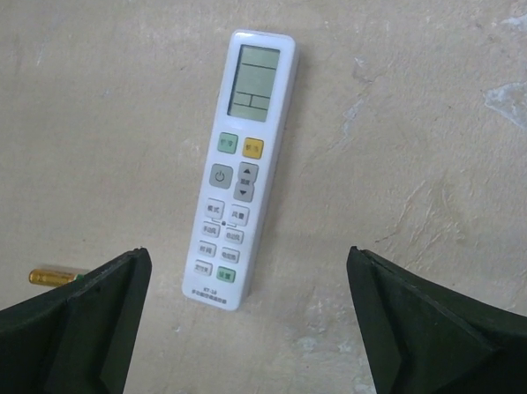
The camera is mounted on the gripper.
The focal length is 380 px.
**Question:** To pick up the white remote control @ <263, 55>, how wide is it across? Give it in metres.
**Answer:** 0.037 metres.

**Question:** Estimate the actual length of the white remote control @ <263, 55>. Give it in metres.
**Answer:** 0.148 metres.

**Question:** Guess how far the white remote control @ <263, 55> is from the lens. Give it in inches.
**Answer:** 7.8 inches.

